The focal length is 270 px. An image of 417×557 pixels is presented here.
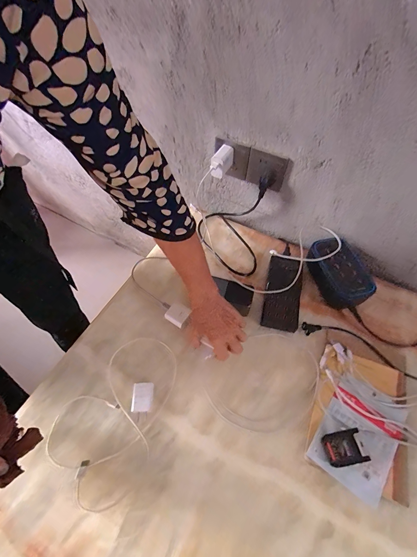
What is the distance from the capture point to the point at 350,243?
0.64m

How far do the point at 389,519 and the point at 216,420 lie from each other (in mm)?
289

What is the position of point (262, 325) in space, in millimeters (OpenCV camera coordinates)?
(113, 98, 572)

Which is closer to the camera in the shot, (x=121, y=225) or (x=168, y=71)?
(x=168, y=71)

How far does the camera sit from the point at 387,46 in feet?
1.24

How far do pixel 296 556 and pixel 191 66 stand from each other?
2.727ft

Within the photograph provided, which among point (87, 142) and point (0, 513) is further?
point (0, 513)

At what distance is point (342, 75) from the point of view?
1.407ft

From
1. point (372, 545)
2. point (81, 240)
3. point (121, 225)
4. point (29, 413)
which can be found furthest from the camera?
point (81, 240)

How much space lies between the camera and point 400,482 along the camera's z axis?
432 millimetres

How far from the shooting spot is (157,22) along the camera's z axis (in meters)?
0.50

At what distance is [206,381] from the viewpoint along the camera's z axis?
50.9cm

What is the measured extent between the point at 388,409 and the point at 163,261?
1.755ft

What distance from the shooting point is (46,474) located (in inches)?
16.84

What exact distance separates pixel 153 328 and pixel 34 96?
0.43 metres

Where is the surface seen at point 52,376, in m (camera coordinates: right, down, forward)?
(-0.297, 0.186, 0.520)

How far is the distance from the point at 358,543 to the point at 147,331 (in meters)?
0.47

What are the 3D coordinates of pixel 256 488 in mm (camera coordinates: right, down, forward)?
(75, 328, 425)

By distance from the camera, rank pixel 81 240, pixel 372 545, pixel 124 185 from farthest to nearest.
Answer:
pixel 81 240 → pixel 372 545 → pixel 124 185

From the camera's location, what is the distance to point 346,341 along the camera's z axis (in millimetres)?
558

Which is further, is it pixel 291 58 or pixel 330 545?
pixel 291 58

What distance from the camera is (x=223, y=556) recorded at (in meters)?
0.38

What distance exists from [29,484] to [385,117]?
809 mm
